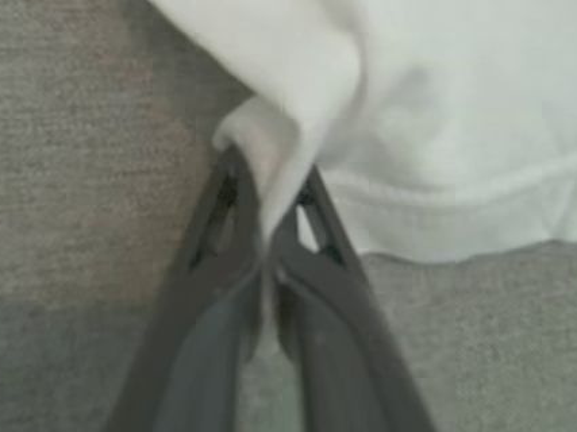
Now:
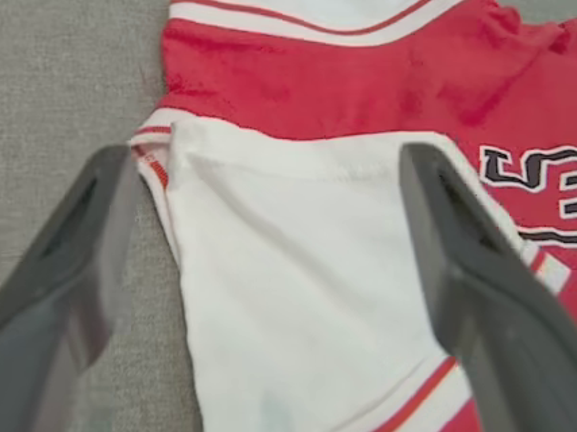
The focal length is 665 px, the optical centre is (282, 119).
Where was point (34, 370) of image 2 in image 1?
on the gripper
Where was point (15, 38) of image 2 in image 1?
out of view
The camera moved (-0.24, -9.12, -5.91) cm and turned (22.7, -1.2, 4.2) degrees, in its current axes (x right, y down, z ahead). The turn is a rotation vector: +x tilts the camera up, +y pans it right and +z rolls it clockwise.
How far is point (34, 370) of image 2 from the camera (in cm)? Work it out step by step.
Match in image 1: it moves with the camera, so can't triangulate
Estimated depth ≈ 7.0 cm
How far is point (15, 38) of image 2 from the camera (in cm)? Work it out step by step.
Match in image 1: out of view, so can't triangulate
Estimated depth ≈ 26.6 cm
